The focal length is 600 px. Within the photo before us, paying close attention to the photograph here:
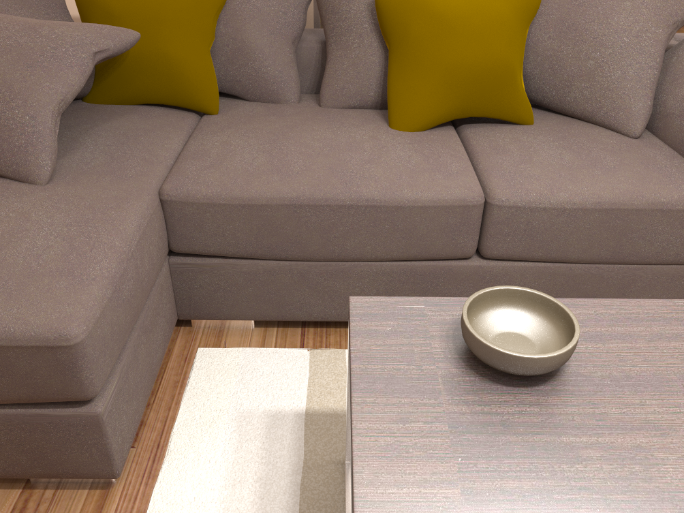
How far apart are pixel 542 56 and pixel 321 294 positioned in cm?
122

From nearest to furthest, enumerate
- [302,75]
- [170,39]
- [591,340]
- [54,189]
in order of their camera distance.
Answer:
[591,340]
[54,189]
[170,39]
[302,75]

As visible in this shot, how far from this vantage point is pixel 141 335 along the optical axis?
168 centimetres

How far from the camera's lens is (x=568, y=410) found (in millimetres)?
1070

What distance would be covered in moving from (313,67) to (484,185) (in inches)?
42.0

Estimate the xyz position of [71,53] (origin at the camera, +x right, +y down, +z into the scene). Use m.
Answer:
(-0.83, -0.62, 1.85)

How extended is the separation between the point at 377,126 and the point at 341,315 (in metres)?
0.70

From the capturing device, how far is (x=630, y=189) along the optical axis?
1.85 meters

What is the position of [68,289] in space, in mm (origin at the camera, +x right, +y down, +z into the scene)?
(-628, 75, 1385)

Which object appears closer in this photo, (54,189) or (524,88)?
(54,189)

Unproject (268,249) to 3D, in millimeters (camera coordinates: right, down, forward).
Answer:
(-233, -21, 1905)

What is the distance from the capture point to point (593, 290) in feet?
6.58

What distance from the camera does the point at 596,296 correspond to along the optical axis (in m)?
2.02

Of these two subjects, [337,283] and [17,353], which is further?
[337,283]

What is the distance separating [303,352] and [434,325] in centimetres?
84

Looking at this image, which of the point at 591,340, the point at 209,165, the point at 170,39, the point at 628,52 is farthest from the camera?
the point at 170,39

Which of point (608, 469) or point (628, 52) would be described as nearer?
point (608, 469)

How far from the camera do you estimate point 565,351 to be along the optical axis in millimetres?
1080

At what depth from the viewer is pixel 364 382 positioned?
1121mm

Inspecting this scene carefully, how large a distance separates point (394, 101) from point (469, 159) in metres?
0.35

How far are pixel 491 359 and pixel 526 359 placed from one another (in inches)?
2.4

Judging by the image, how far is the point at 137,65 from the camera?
2.28m

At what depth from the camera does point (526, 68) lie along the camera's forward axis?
7.60 feet
